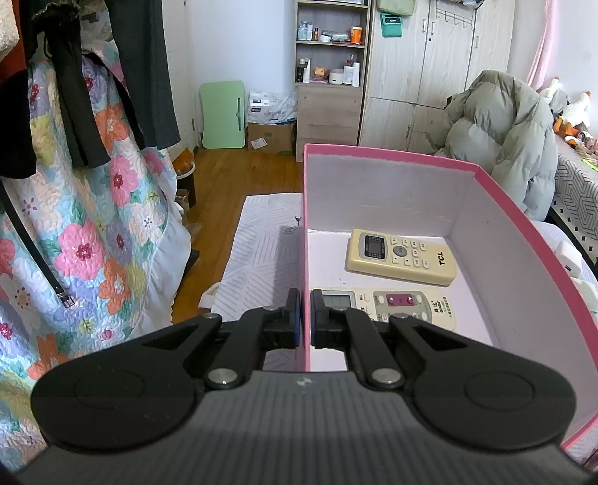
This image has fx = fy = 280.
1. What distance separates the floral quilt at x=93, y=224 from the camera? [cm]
About 57 centimeters.
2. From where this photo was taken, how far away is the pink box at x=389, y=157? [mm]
About 274 millimeters.
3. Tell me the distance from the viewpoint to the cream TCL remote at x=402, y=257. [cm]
About 29 centimeters.
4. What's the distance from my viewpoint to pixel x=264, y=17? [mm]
About 1632 millimeters.
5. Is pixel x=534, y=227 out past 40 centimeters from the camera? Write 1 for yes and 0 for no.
0
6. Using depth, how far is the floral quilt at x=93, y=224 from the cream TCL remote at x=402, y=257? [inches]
About 27 inches.
